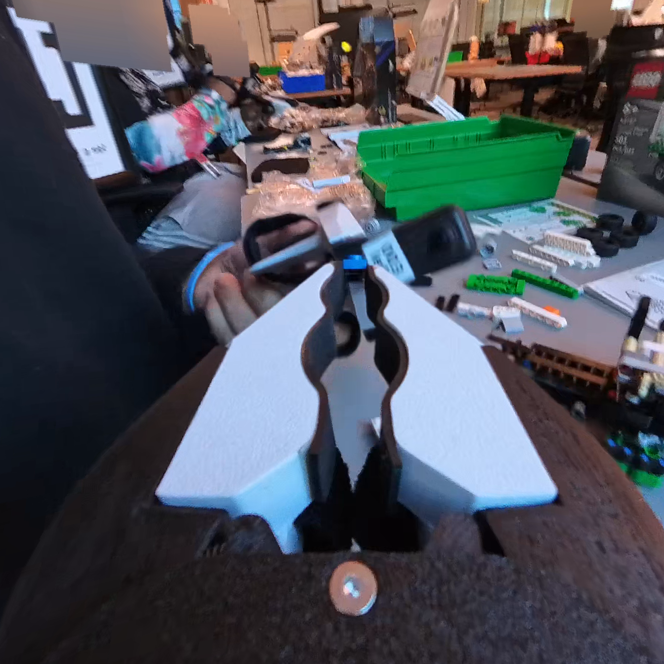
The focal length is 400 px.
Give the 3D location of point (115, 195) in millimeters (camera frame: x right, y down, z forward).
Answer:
(-475, -312, 919)

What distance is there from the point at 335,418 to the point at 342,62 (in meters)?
2.971

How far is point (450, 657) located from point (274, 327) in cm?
7.5

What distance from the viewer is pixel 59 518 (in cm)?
6.6

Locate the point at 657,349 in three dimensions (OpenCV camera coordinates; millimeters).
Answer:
(204, 10, 236)

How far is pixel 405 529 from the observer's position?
21.6 centimetres

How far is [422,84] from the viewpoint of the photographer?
1.164m

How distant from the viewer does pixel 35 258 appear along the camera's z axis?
198mm

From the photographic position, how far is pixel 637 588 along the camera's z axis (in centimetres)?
5.2

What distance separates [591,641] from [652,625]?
1.1 centimetres

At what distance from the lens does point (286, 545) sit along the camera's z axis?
21.3 centimetres

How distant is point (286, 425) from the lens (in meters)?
0.078

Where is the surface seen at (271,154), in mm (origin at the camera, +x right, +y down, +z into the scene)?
(-170, -531, 1176)

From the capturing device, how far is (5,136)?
189 mm

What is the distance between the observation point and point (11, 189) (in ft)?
0.620
